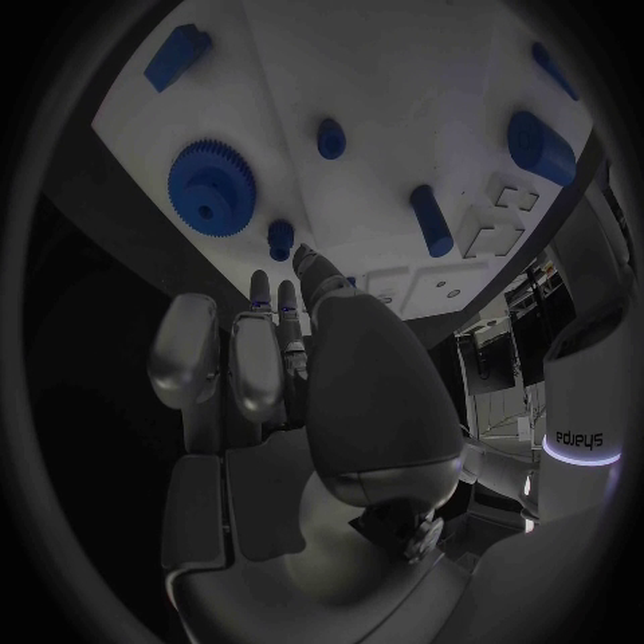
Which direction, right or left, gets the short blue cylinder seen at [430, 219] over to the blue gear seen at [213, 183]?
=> left
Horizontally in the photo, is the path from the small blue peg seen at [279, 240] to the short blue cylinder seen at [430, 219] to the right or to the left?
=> right
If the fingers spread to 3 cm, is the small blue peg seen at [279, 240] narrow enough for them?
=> yes
